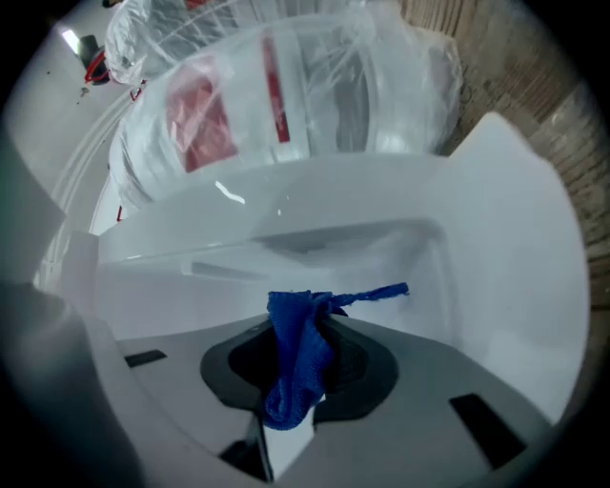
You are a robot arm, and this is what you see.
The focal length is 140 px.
camera to the spot at pixel 208,134 distance pls
Roughly is fine. Answer in a sentence. Answer: The distance from the camera to the spot at pixel 208,134 is 8 cm.
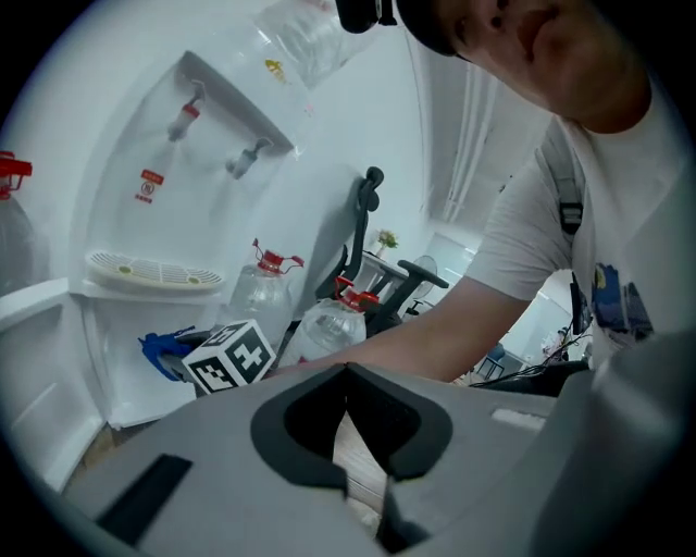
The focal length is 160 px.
camera to the spot at pixel 378,247 distance pls
Roughly is fine. Answer in a sentence. Answer: The distance from the camera to the spot at pixel 378,247 is 173 cm.
